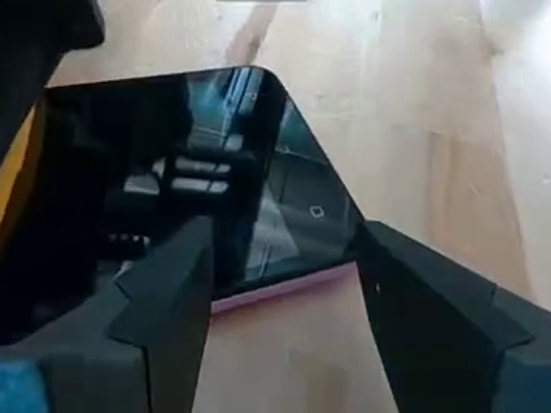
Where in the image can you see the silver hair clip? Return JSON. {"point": null}
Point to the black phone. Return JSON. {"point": [200, 191]}
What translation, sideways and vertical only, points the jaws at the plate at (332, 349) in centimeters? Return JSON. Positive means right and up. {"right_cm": null, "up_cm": null}
